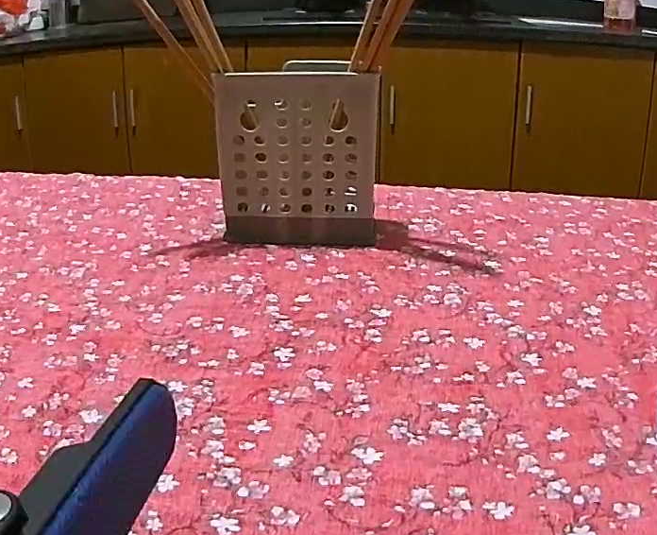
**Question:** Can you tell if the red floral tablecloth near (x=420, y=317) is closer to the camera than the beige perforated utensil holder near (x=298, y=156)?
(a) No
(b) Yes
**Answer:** b

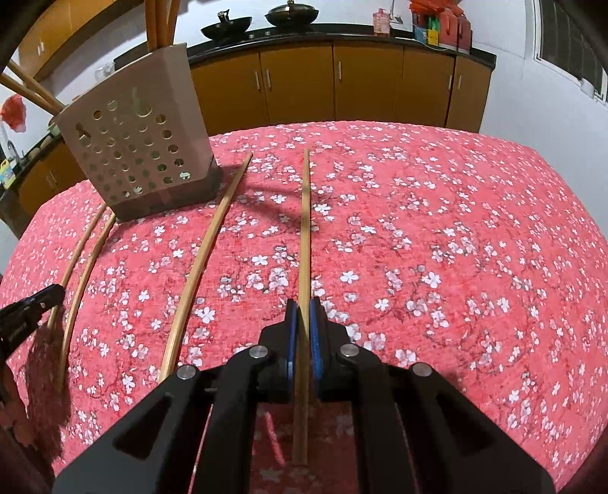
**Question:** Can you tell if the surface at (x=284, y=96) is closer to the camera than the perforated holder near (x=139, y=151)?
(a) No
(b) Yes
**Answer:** a

